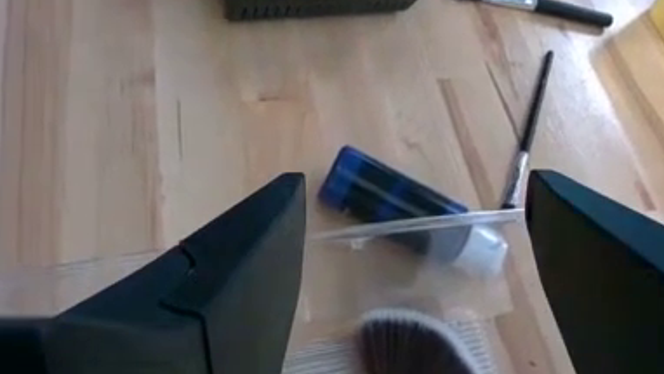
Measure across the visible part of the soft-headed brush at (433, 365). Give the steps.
True size ≈ 5.5 cm
Edge pixels: (360, 365), (475, 365)
Size in the image = 475 - 360 = 115 px
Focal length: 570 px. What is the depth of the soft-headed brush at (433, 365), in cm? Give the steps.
Distance = focal length · true size / size in the image = 570 · 5.5 / 115 = 27.3 cm
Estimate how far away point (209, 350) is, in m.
0.06
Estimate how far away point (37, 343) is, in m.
0.04
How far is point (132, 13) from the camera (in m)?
0.34
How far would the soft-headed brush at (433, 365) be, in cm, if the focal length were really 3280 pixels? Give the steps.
Distance = focal length · true size / size in the image = 3280 · 5.5 / 115 = 156.9 cm
